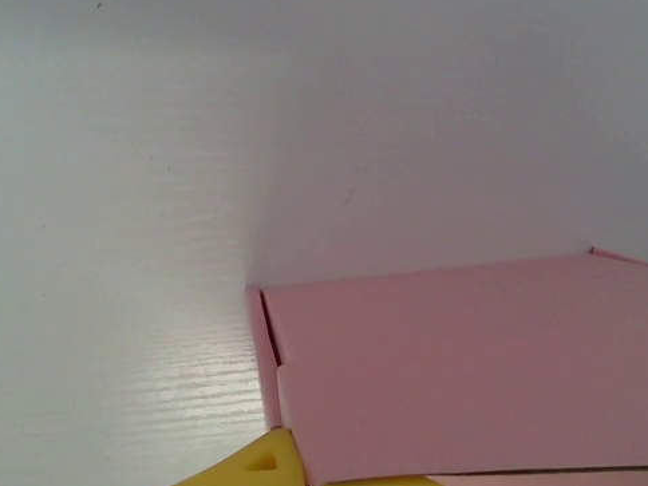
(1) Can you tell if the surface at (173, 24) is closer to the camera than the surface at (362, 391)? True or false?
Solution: false
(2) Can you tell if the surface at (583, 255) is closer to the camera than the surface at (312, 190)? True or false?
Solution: false
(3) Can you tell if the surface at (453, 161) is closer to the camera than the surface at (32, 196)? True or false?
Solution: false
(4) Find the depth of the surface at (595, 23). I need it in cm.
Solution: The surface at (595, 23) appears at a camera distance of 20.7 cm.
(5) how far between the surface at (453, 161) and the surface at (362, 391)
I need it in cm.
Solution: Taking depth into account, the surface at (453, 161) and the surface at (362, 391) are 13.7 cm apart.
